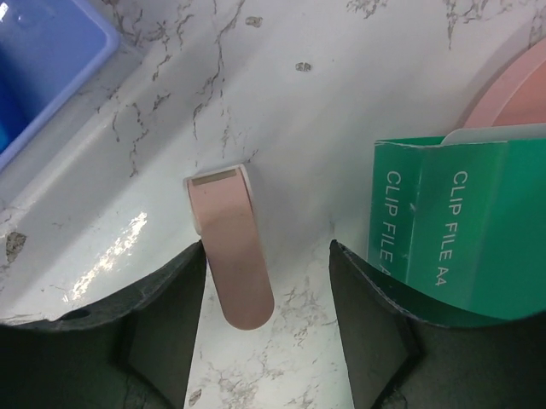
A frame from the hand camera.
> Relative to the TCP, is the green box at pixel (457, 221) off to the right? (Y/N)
Y
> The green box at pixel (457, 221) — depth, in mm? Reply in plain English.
I'd say 137 millimetres.
